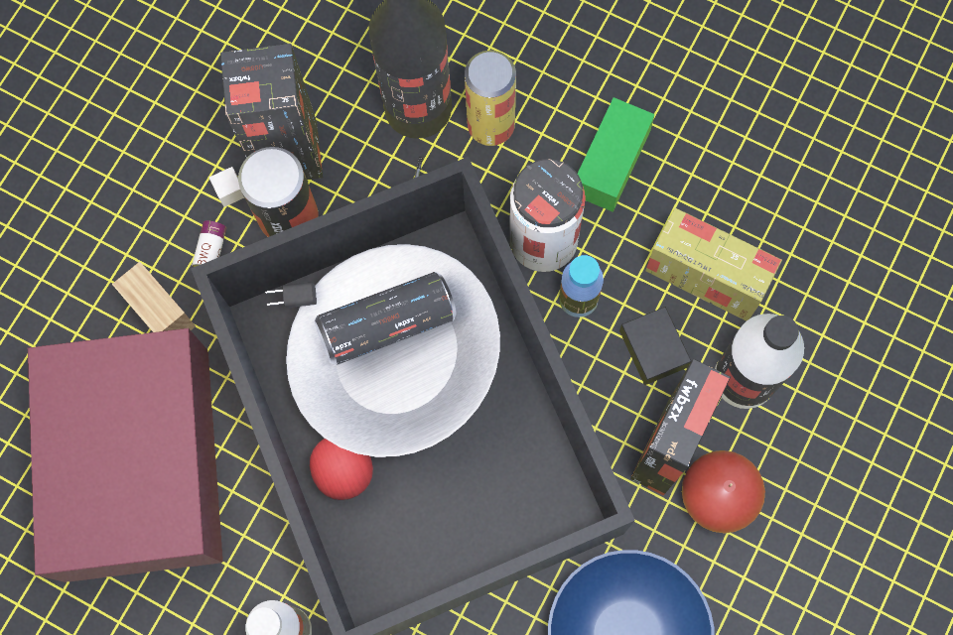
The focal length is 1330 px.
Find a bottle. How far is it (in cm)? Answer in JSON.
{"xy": [581, 287], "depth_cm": 134.2}
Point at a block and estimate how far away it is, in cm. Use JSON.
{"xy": [151, 301], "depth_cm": 138.4}
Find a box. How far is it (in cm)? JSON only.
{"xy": [654, 345], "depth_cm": 138.8}
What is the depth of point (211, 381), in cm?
141.5
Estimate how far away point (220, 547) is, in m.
1.36
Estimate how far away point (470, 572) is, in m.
1.35
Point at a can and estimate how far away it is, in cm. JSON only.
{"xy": [276, 190], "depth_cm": 134.1}
